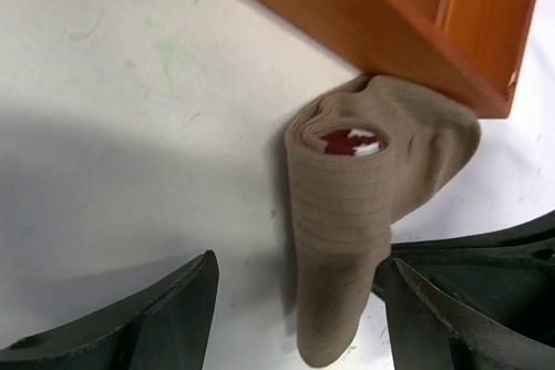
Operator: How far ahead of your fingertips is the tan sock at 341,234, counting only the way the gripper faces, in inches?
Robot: 0.7 inches
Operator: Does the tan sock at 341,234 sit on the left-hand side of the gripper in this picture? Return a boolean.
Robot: false
